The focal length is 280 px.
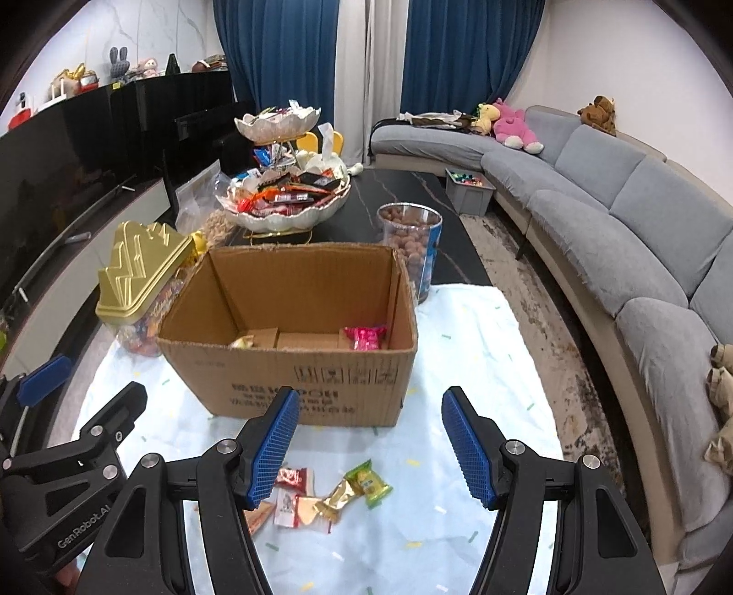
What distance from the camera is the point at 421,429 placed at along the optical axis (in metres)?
0.31

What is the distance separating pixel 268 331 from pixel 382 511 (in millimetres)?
285

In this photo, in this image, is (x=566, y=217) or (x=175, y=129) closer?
(x=566, y=217)

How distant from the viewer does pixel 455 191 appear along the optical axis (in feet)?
5.04

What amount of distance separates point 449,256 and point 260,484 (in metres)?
0.57

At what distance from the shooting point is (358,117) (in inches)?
80.32

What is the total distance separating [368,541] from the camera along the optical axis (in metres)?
0.22

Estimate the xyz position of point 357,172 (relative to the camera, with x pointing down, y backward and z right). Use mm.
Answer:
(-502, -906, -48)

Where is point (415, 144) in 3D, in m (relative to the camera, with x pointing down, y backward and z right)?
(-1.118, -1.597, 0.291)

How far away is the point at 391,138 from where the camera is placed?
1.62 meters

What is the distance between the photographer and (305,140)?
3.712ft

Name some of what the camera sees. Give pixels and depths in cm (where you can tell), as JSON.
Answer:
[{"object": "pink snack packet", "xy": [363, 336], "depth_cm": 35.4}, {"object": "green packet", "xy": [369, 478], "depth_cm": 25.9}, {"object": "grey sofa", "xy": [618, 238]}, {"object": "gold-lidded clear candy tub", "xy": [137, 284]}, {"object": "pale packet", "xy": [242, 342]}, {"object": "red packet", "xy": [293, 476], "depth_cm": 25.2}]

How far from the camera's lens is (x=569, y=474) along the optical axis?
60mm

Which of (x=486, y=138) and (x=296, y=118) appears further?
(x=486, y=138)

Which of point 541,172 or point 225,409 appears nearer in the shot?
point 225,409

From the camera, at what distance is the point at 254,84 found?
5.717ft

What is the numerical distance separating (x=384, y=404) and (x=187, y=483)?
21.9 centimetres

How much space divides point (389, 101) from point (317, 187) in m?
2.24
